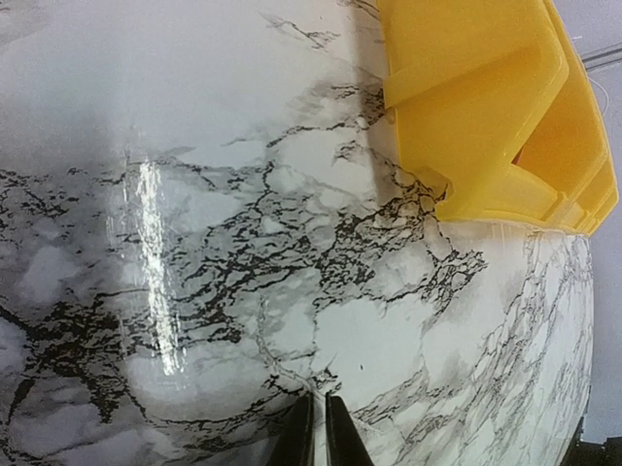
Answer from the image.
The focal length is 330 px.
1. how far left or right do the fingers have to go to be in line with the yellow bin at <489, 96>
Right 5.5cm
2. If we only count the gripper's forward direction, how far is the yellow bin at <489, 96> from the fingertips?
~3.9cm
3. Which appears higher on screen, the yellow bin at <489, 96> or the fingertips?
The yellow bin at <489, 96>
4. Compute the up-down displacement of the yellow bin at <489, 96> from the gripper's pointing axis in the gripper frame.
Up 9.2cm
